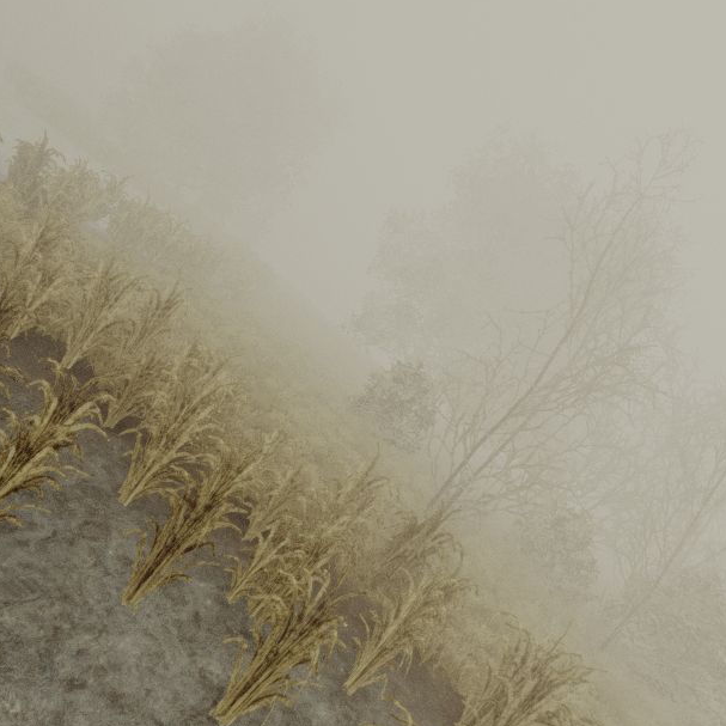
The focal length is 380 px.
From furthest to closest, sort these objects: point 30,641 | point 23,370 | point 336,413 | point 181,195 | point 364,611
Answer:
point 181,195 → point 336,413 → point 364,611 → point 23,370 → point 30,641

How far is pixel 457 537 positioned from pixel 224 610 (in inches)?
306

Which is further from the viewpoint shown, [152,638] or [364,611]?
[364,611]

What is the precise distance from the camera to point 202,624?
13.1ft

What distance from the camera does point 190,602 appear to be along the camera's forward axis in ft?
13.5

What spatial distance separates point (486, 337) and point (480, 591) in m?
17.1

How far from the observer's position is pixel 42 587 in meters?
3.29

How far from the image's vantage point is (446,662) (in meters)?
5.99

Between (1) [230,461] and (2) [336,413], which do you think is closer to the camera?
(1) [230,461]

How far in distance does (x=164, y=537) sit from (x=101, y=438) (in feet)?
7.82

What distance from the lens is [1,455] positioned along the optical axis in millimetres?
3067

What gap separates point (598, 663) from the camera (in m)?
9.64

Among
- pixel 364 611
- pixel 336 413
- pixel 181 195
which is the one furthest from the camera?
pixel 181 195

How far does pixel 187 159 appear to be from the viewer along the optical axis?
33048mm

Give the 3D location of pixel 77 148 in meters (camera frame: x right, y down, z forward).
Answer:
(-18.67, -14.00, 24.37)

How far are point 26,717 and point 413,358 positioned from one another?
76.4ft

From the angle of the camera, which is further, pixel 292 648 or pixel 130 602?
pixel 130 602

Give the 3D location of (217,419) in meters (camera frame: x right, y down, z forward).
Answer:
(-2.42, 0.92, 6.32)

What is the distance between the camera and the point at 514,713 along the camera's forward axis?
4483 mm

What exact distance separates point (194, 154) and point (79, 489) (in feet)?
101

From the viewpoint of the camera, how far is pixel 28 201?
8681mm
